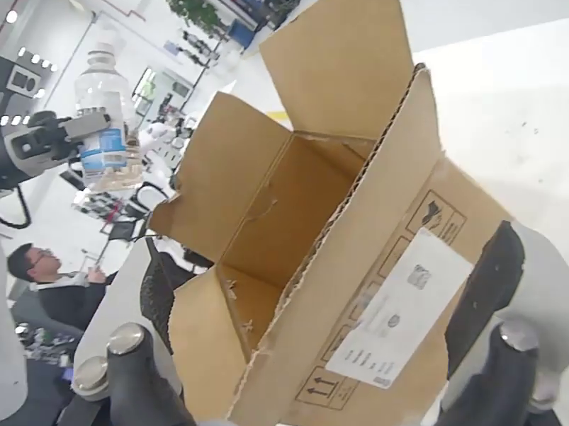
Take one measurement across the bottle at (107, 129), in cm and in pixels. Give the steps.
Physical span ≈ 18.5 cm
Edge pixels: (99, 43), (113, 190)
Span in the image = sqrt((113 - 99)^2 + (190 - 43)^2) = 148 px
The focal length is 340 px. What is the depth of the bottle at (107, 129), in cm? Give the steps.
Depth = focal length * physical span / span in the image = 340 * 18.5 / 148 = 42.5 cm
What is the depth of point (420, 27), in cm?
189.9
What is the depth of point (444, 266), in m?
0.219
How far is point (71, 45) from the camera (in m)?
5.926
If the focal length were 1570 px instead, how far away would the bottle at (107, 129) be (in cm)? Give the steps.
Depth = focal length * physical span / span in the image = 1570 * 18.5 / 148 = 196.2 cm
